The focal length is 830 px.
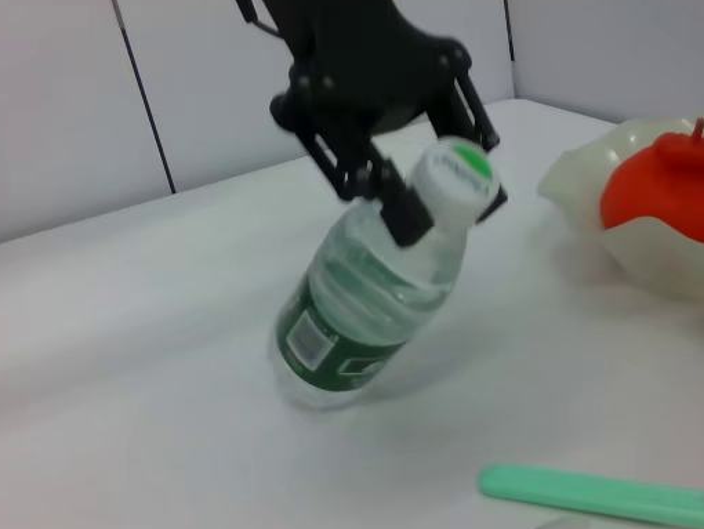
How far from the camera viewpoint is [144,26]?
0.825m

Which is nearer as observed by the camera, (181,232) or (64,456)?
(64,456)

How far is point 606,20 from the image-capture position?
771mm

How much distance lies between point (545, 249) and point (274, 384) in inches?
8.50

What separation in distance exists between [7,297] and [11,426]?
0.724ft

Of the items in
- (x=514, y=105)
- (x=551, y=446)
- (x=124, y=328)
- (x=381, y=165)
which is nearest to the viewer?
(x=381, y=165)

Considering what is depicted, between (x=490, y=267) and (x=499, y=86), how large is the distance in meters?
0.452

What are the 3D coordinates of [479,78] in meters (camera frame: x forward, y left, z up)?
(0.947, -0.145, 0.212)

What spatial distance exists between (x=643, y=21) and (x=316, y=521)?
1.814ft

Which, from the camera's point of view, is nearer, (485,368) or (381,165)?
(381,165)

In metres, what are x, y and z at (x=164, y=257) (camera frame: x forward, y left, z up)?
(0.703, 0.156, 0.006)

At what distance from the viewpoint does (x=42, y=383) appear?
21.17 inches

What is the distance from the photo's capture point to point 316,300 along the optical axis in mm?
373

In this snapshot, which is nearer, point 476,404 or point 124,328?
point 476,404

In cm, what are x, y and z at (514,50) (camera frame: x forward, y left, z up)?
(94.5, -18.4, 24.3)

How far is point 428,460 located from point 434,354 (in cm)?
9.5

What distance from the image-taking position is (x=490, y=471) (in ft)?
1.177

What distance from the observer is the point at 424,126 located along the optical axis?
3.043ft

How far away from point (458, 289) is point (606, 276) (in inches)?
3.63

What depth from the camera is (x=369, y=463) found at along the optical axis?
0.394 meters

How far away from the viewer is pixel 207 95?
0.867 m

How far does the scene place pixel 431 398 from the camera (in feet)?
1.422

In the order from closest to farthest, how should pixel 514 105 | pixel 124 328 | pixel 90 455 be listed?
pixel 90 455 → pixel 124 328 → pixel 514 105
